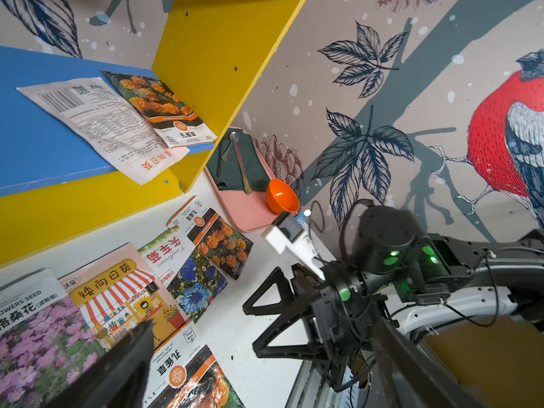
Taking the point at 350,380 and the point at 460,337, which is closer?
the point at 350,380

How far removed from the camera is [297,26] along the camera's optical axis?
0.682m

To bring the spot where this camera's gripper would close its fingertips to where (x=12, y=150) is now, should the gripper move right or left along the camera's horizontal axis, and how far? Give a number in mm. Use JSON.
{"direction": "left", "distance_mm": 248}

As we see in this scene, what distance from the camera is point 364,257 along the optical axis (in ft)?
0.920

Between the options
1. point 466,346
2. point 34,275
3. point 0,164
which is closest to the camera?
point 0,164

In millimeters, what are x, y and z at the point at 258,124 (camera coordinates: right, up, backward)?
(-53, 275, -840)

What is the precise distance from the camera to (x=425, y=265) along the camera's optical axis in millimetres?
287

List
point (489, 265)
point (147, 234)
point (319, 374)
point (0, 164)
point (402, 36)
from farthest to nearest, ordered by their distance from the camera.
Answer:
point (402, 36)
point (319, 374)
point (147, 234)
point (489, 265)
point (0, 164)

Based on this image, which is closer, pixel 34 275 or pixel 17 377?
pixel 17 377

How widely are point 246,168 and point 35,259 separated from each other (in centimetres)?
51.7

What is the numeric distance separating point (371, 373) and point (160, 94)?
71.7 centimetres

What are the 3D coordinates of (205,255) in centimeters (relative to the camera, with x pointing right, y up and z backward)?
(-13.3, -9.5, -45.4)

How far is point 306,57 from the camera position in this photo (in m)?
0.695

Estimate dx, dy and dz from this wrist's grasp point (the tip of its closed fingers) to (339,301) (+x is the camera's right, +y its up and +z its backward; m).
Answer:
(0.084, -0.061, -0.184)

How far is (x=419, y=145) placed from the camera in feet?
2.084

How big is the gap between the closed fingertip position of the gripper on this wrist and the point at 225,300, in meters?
0.364

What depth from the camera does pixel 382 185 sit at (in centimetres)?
70.7

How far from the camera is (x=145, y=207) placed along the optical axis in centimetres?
42.3

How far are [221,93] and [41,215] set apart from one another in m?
0.319

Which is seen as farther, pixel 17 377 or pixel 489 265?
pixel 489 265

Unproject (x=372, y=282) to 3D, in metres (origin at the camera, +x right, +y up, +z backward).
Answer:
(0.123, -0.090, -0.289)

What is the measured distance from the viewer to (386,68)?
0.616 m

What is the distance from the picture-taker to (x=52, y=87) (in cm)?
27.4

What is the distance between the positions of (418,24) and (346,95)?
0.210 meters

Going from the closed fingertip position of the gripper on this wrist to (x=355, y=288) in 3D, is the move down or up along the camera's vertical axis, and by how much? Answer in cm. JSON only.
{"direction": "down", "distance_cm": 4.9}

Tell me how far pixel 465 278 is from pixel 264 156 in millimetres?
685

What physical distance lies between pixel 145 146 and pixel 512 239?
85.3cm
